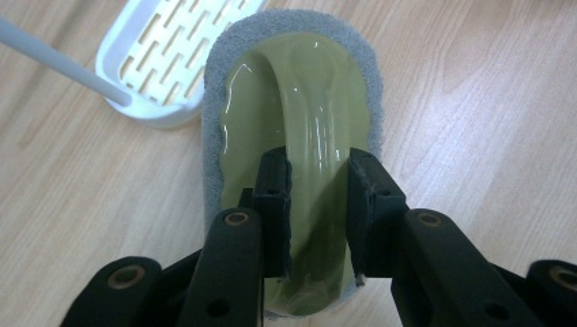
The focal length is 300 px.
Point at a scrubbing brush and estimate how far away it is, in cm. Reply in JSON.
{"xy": [301, 296], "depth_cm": 9.8}
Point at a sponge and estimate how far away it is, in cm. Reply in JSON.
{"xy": [270, 23], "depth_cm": 11.6}
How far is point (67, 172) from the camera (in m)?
0.19
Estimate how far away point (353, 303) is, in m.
0.17
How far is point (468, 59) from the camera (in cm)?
18.1
